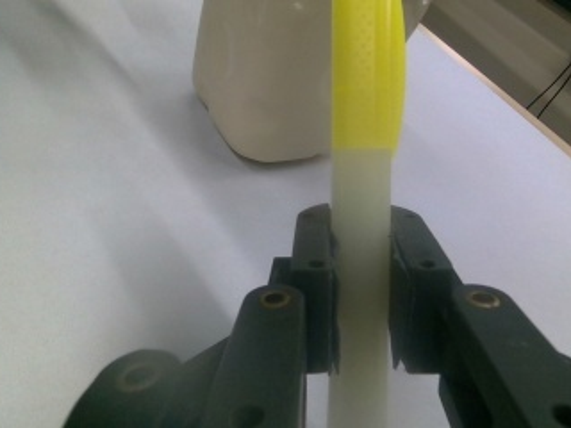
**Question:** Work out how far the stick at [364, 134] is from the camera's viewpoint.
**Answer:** 0.085 meters

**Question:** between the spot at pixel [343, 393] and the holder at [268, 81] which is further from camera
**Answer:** the holder at [268, 81]

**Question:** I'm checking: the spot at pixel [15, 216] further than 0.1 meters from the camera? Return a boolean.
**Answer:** true

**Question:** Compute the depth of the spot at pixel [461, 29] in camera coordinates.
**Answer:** 1.405 meters

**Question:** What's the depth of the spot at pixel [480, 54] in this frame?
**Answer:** 1.373 meters

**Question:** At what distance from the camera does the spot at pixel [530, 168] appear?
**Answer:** 0.320 meters

